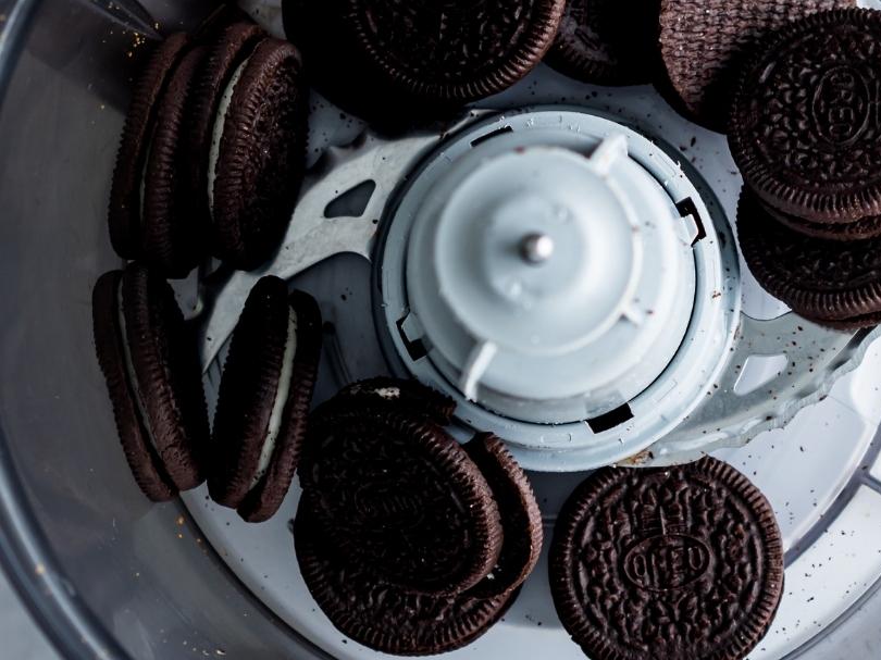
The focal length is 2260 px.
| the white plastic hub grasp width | 2.6 inches |
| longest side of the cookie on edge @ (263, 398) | 1.8 inches |
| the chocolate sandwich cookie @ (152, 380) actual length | 1.7 inches |
